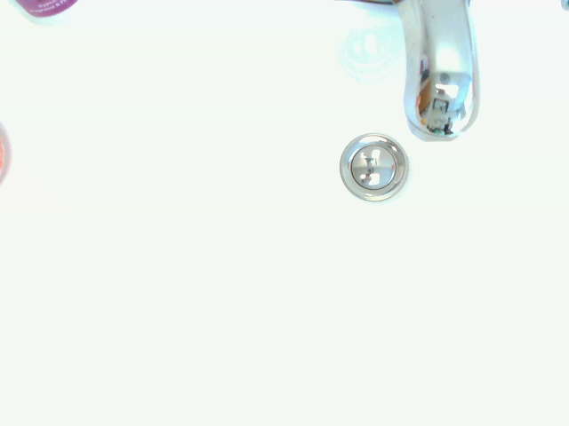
**Question:** Find the distance between the drain seen at (373, 168) and the camera.
1: 699 millimeters 2: 417 millimeters
**Answer:** 2

**Question:** How much distance separates the camera from the point at (51, 264)?
1: 703 millimeters 2: 1141 millimeters 3: 432 millimeters 4: 1855 millimeters
**Answer:** 3

**Question:** Less than 300 millimeters from the camera: is that where the point at (30, 228) is?
1: Yes 2: No
**Answer:** 2

**Question:** camera to the point at (232, 351) distance pls
1: 421 millimeters 2: 1702 millimeters 3: 846 millimeters
**Answer:** 1

